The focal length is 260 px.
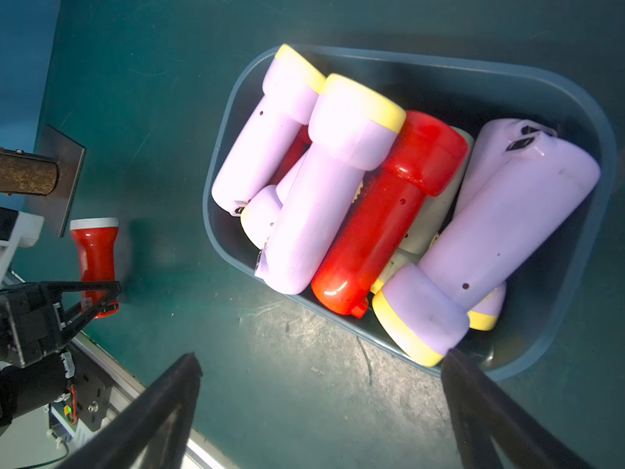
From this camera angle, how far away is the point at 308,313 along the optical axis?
25.5 centimetres

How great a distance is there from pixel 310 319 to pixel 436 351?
5.31 inches

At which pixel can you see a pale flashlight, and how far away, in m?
(434, 214), 0.177 m

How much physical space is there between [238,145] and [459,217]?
0.156m

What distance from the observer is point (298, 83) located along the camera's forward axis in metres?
0.171

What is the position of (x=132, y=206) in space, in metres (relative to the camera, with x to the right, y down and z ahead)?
(-0.248, -0.036, 0.359)

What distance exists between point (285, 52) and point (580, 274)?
20.1cm

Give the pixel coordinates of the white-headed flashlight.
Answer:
[93,259]

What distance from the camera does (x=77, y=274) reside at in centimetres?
40.4

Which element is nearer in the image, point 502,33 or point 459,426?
point 459,426

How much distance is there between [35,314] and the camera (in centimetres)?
25.1

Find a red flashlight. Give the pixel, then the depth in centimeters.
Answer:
[387, 219], 15.5 centimeters

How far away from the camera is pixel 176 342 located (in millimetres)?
319

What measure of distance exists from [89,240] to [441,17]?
1.427 ft

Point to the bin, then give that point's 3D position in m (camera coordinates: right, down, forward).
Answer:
(609, 162), at (0.140, -0.032, 0.124)

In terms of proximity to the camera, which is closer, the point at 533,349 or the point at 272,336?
the point at 533,349

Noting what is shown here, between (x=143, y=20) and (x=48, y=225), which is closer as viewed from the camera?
(x=143, y=20)

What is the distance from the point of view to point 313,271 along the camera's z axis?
0.553ft

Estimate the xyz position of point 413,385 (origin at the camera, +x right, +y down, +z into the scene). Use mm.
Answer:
(82, 114, 217)

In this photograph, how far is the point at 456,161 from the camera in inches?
5.75

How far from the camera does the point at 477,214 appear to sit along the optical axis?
0.136m
